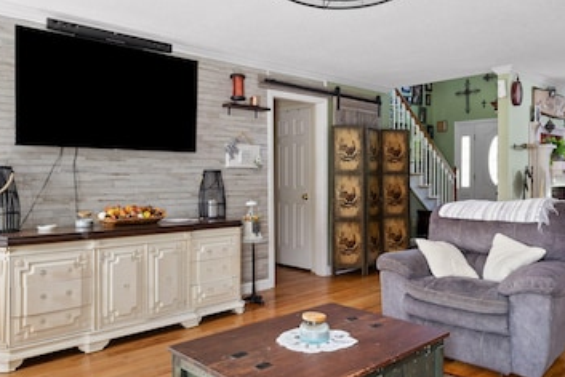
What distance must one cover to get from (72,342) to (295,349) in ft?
6.66

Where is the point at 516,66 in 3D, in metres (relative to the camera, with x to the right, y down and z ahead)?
(2.62, -1.37, 5.30)

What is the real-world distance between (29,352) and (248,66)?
127 inches

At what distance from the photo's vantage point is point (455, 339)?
10.0 feet

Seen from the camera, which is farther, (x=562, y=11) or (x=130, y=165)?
(x=130, y=165)

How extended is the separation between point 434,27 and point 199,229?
8.46 ft

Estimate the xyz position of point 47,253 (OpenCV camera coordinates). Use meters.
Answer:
(-1.53, 0.42, 3.30)

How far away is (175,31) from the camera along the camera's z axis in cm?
417

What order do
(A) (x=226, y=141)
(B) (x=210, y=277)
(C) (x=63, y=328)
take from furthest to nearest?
(A) (x=226, y=141) > (B) (x=210, y=277) > (C) (x=63, y=328)

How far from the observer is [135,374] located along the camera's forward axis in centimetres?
311

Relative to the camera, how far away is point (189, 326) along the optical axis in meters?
4.05

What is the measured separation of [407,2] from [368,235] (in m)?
3.23

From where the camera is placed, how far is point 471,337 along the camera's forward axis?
2986 millimetres

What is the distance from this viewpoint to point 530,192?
19.4ft

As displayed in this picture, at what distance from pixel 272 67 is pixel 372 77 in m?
1.42

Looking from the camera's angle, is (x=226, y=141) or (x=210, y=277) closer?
(x=210, y=277)

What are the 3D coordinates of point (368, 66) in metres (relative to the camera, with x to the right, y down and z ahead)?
(0.98, -1.37, 5.39)

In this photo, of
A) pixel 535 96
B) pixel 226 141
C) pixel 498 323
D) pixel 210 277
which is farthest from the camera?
pixel 535 96

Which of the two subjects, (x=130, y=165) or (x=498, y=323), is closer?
(x=498, y=323)

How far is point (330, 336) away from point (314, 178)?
3917mm

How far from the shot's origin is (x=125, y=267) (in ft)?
12.0

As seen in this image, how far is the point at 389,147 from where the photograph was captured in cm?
612

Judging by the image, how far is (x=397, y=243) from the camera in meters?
6.25
